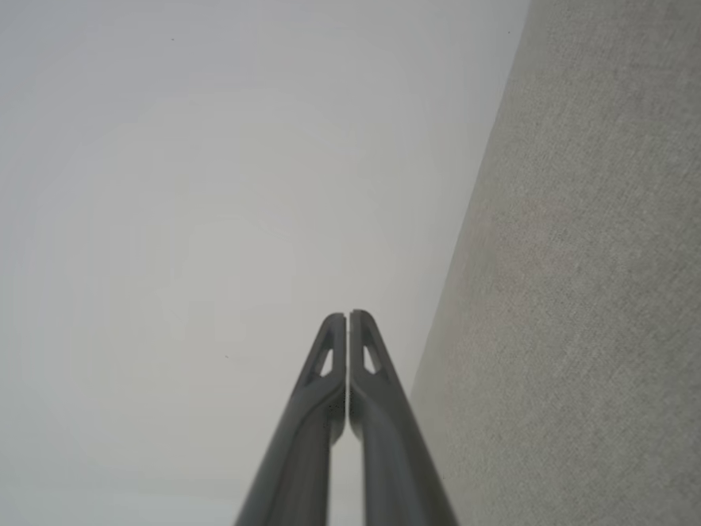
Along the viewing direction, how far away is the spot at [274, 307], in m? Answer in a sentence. The spot at [274, 307] sits 0.687 m from the camera.
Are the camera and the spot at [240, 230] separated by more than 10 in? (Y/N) Y
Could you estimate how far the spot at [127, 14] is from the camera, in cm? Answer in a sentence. Measured from the camera, the spot at [127, 14] is 45.6 cm away.
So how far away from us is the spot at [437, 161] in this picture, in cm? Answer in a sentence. From the lens, the spot at [437, 161] is about 58.8 cm away.
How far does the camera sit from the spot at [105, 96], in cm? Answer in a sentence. From the viewpoint of this photo, the spot at [105, 96] is 49.7 cm away.
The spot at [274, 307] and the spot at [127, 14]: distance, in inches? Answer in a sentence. A straight line from the spot at [274, 307] to the spot at [127, 14] would be 18.2 in long.
